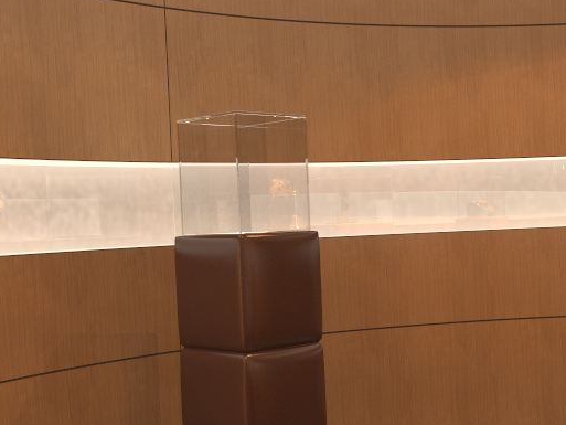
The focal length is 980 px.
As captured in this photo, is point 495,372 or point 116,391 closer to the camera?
point 116,391

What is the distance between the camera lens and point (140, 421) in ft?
15.1

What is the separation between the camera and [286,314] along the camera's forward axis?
13.4 feet

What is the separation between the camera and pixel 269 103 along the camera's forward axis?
513 centimetres

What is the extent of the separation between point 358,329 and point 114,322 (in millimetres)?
1450

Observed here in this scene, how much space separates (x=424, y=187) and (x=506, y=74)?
31.6 inches

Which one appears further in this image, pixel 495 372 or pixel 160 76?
pixel 495 372

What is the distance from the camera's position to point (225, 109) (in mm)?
4988

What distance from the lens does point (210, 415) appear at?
13.5ft

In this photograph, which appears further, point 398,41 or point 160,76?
point 398,41

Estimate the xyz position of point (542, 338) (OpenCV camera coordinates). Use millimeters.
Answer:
(1489, 722, 5552)

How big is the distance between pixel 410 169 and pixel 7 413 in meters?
2.57

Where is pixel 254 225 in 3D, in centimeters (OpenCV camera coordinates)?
(-12, 6, 405)

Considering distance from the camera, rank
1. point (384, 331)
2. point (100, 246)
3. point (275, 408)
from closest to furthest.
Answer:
point (275, 408) → point (100, 246) → point (384, 331)

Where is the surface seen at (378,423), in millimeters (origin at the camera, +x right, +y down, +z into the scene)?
(531, 1167, 5357)

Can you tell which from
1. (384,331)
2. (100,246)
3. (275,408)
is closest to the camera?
(275,408)

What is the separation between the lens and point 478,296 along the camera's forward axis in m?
5.52

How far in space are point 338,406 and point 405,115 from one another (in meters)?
1.65

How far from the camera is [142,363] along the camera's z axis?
182 inches

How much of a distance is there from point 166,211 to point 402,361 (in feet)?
5.33

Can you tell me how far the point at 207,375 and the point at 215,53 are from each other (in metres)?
1.71

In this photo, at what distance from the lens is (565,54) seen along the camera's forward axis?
5.57m

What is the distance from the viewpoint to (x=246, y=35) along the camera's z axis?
5.07 m
